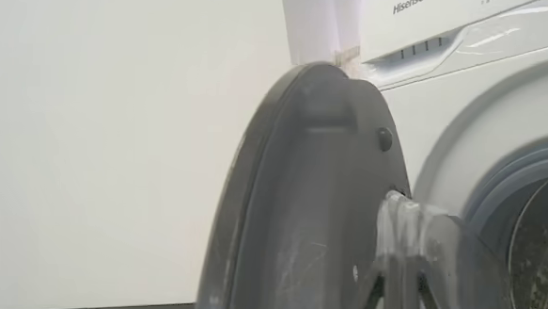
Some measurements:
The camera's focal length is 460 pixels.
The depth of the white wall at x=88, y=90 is 2.1 m.
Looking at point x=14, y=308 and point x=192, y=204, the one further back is point x=14, y=308.
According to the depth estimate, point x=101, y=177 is 2.1 m from the camera.
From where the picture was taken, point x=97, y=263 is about 2.2 m away.
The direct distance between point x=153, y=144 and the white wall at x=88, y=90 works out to 0.3 m.
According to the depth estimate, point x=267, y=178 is 0.2 m from the camera.
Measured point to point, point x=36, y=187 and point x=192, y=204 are 0.7 m apart.
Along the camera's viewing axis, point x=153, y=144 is 2.0 m out.
